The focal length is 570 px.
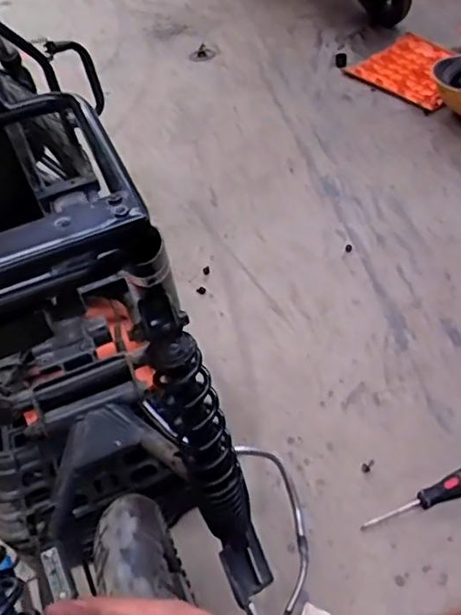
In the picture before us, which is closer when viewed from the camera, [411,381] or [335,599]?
[335,599]

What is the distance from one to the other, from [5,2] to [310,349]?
2.111 meters

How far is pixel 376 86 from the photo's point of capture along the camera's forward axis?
5.430ft

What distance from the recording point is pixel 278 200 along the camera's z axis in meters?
1.357

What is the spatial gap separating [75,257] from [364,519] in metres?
0.694

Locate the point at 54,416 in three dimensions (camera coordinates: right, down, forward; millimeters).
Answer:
(-204, 125, 673)

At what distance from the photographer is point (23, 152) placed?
1013 mm

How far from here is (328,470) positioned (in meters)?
0.929

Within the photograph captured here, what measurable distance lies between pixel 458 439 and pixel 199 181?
887 millimetres

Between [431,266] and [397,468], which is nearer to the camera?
[397,468]

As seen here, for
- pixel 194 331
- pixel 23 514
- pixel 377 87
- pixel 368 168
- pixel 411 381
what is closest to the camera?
pixel 23 514

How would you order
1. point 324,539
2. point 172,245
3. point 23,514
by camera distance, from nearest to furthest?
point 23,514, point 324,539, point 172,245

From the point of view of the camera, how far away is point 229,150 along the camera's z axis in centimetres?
151.0

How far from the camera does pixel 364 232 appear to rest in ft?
4.092

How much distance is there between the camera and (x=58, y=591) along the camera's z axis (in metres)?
0.609

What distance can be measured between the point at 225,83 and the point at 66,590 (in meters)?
1.490

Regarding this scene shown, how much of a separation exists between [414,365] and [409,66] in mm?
1101

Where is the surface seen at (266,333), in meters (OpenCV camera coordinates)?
(0.070, 0.049, 1.106)

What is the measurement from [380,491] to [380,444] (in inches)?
3.18

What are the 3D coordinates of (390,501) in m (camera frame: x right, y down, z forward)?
(0.243, 0.292, 0.884)

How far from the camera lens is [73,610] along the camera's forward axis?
0.379 metres

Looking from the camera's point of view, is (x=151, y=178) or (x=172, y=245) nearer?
(x=172, y=245)

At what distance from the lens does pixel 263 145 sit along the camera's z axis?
1.524m
